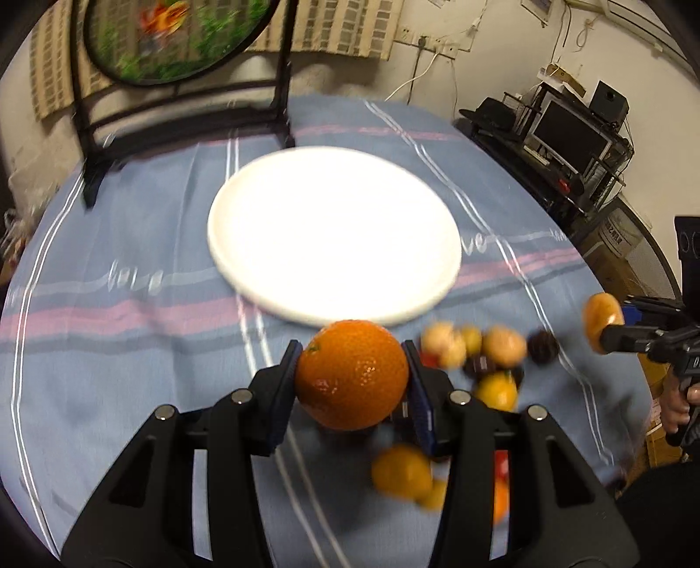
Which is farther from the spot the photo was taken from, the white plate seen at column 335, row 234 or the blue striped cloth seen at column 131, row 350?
The white plate.

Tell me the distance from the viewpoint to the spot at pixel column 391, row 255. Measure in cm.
27.4 cm or so.

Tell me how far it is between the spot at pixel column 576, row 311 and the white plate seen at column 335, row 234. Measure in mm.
Roughly 343 mm in a straight line.

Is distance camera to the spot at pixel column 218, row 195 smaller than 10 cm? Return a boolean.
False

